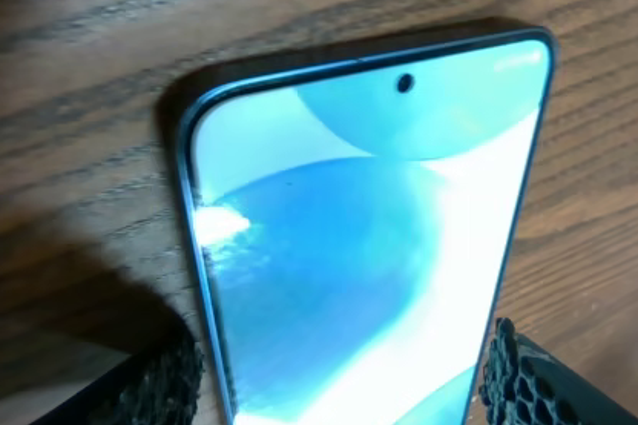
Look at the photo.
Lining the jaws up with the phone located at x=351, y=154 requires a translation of 0 cm right and 4 cm up.
